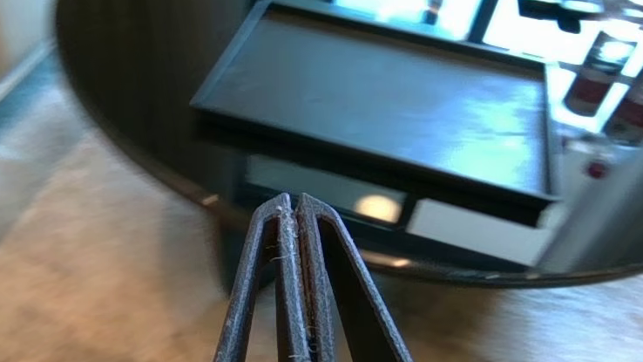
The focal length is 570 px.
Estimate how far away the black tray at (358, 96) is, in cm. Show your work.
Real size ≈ 36.6 cm
Edges: (219, 60), (558, 149)
Apparent size = sqrt((558 - 219)^2 + (149 - 60)^2) = 350 px
Distance = focal length * real size / apparent size = 570 * 36.6 / 350 = 59.6 cm
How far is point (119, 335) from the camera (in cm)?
92.5
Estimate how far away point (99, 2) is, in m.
0.73
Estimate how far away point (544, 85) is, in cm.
64.7
